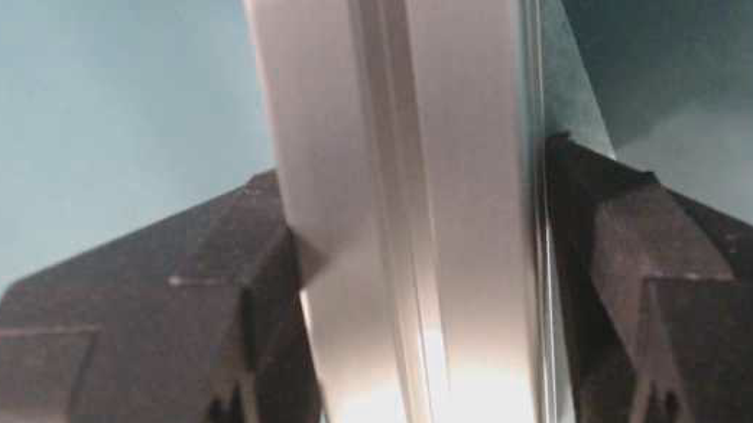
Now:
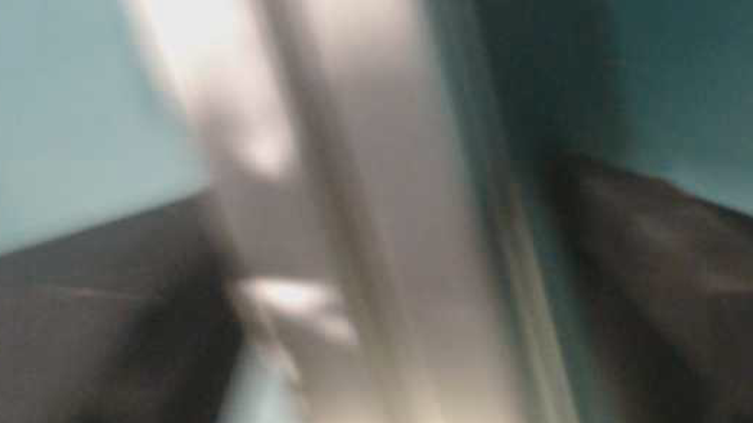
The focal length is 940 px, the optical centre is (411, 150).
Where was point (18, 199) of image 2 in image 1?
[260, 117]
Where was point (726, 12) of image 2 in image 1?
out of view
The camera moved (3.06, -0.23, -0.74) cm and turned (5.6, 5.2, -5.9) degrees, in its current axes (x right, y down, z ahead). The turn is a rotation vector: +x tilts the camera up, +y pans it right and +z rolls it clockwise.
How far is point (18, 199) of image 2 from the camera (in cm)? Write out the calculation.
Same point in image 1: (260, 117)
Lens distortion: small
With the camera's turn undone = (260, 117) rotated by (-5.6, -5.2, 5.9) degrees = (170, 189)
Shift in x = 170 − 18 = 152 px
Pixels from centre = 170 − 411 = -241 px
Depth = (focal length × move right − pixels from centre × move ahead) ÷ shift = (940 × 3.06 − (-241) × (-0.74)) ÷ 152 = (2876.4 − 178.34) ÷ 152 = 2698.06 ÷ 152 = 17.8 cm
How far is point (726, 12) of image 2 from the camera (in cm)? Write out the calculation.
Same point in image 1: out of view, so can't triangulate
Estimated depth ≈ 15.1 cm
